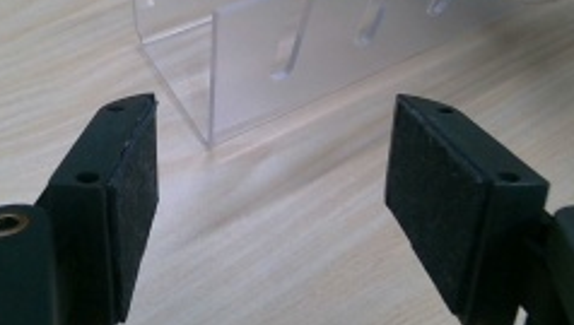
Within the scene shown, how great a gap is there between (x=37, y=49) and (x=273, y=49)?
11.1cm

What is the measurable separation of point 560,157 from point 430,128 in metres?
0.150

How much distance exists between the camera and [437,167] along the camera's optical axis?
0.308 feet

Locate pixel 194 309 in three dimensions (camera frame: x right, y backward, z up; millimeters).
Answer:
(-29, -165, -46)

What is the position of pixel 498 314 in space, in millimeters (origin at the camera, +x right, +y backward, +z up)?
(33, -88, -24)

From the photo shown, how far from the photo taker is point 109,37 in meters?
0.223

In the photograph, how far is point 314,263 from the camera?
0.589 feet

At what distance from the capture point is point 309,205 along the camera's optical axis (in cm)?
19.1

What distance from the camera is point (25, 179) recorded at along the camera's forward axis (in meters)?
0.180

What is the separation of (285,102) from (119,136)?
11.9 centimetres

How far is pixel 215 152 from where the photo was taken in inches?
7.80

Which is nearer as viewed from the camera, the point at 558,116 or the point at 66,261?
the point at 66,261

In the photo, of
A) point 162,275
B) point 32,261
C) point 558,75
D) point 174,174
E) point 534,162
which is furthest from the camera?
point 558,75

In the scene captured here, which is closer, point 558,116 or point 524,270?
point 524,270

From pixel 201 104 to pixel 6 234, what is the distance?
0.144m

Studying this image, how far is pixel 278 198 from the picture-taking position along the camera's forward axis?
191 millimetres

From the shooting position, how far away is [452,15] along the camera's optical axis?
0.231m

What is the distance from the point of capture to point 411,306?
176 millimetres

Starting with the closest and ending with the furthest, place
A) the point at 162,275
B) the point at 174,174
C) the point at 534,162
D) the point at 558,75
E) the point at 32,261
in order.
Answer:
1. the point at 32,261
2. the point at 162,275
3. the point at 174,174
4. the point at 534,162
5. the point at 558,75

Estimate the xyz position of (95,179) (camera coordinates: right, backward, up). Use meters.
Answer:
(-0.030, -0.079, -0.003)

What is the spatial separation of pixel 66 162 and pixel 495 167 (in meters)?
0.068

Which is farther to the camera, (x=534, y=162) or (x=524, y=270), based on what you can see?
(x=534, y=162)

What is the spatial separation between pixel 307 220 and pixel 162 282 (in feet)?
0.179
